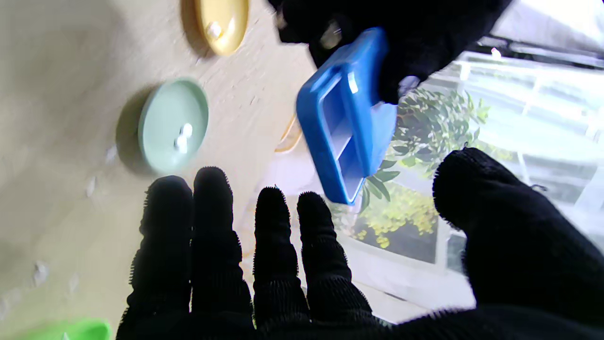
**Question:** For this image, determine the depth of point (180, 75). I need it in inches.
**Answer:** Depth: 10.4 inches.

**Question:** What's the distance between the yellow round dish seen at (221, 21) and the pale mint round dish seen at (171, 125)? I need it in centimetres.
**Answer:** About 12.8 centimetres apart.

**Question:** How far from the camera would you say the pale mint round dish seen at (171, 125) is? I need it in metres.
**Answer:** I'd estimate 0.269 metres.

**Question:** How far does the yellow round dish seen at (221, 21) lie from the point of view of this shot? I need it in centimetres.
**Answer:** 28.6 centimetres, roughly.

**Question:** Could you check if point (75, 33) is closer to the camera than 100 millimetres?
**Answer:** no

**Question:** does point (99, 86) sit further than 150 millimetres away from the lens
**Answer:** yes

